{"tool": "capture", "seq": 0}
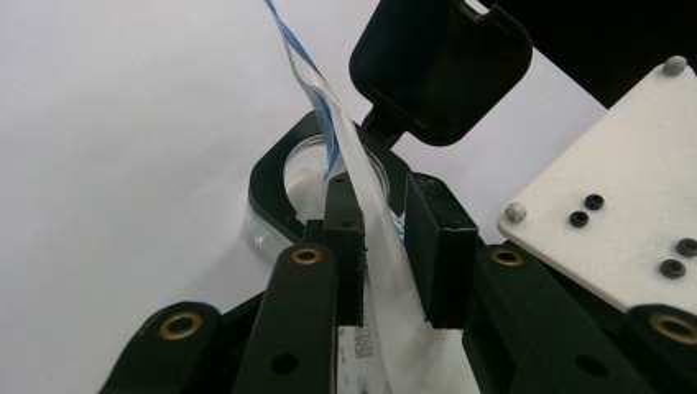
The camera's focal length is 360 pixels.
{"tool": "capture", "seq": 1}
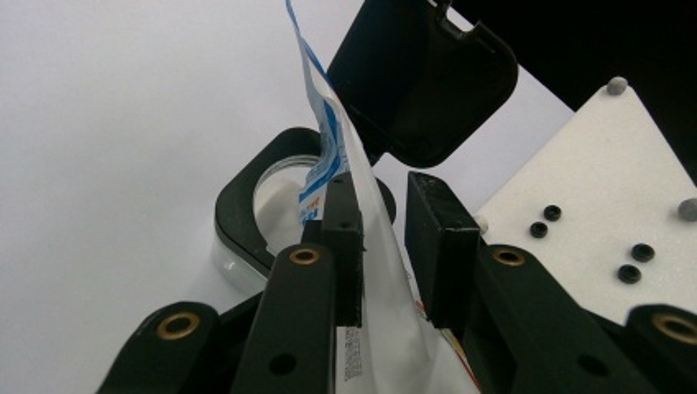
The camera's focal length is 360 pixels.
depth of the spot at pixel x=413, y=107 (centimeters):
16.8
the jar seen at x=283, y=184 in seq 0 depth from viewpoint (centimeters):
17.3
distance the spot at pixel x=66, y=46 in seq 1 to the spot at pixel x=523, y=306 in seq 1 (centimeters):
31.7
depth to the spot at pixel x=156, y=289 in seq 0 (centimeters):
21.1
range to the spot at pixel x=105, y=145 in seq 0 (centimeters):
23.5
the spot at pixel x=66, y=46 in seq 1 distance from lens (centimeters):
24.6
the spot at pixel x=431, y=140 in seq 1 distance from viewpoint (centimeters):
17.4
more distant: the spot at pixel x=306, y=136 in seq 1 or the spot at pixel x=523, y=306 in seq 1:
spot at pixel x=306, y=136 in seq 1
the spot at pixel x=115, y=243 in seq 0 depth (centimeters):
21.4
